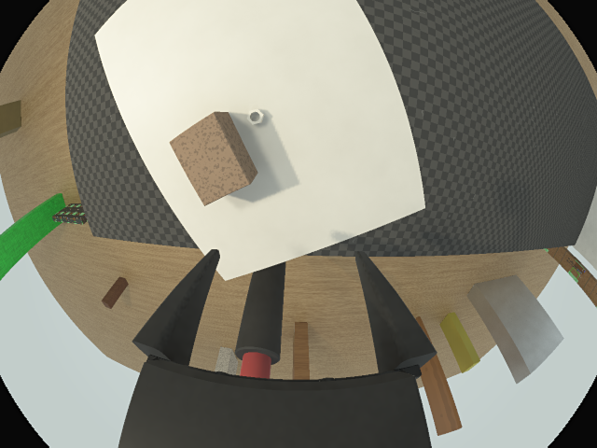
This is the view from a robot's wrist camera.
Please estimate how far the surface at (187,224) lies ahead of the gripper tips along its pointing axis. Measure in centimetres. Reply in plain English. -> I'd say 7.9 cm.
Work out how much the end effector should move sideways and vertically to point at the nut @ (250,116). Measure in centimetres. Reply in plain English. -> Move 3.4 cm to the left and 8.6 cm up.
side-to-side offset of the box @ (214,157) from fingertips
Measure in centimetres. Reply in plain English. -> Roughly 5.8 cm to the left for the box @ (214,157).
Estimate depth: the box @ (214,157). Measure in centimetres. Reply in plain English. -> I'd estimate 14.9 cm.
